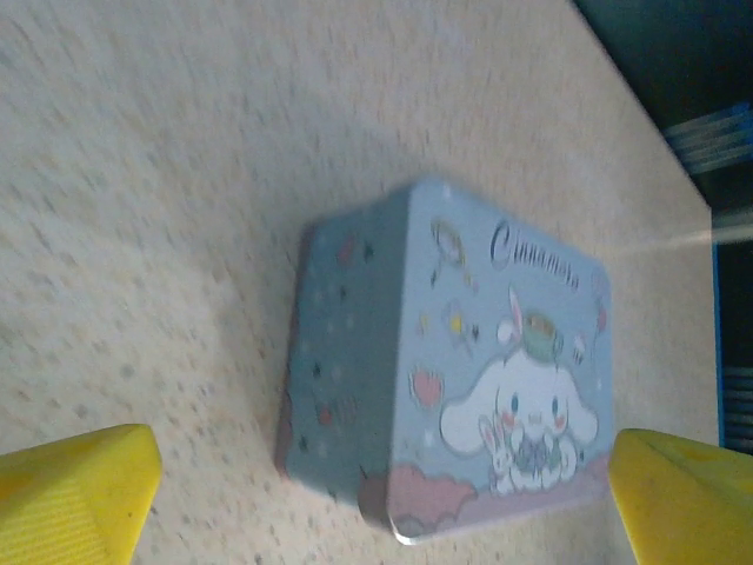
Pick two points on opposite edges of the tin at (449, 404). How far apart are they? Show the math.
Physical span ≈ 12.9 cm
Edges: (433, 537), (475, 197)
Apparent span = √((475 - 433)² + (537 - 197)²) = 343 px
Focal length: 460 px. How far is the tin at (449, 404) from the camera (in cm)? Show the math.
Distance from the camera = focal length · physical span / apparent span = 460 · 12.9 / 343 = 17.3 cm
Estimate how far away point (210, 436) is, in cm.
18.3
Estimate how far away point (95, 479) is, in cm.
7.4
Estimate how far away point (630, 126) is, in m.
0.551
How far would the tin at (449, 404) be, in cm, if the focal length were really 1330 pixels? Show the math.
Distance from the camera = focal length · physical span / apparent span = 1330 · 12.9 / 343 = 50.0 cm
